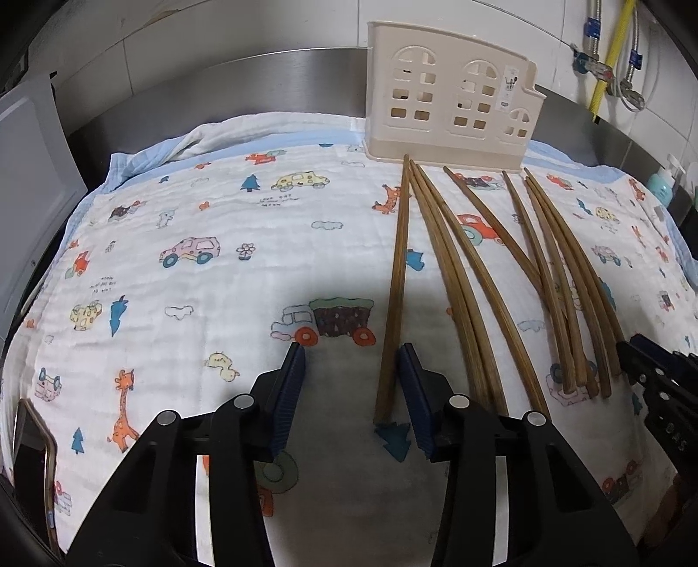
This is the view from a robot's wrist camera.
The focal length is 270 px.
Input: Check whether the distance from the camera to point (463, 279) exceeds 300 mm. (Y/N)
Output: N.
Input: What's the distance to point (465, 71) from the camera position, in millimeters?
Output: 166 mm.
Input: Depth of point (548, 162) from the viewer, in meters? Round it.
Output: 0.30 m.
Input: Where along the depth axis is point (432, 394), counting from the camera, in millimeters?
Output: 82 mm.
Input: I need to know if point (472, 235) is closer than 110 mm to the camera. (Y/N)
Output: N.
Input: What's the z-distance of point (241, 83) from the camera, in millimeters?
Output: 240 mm.
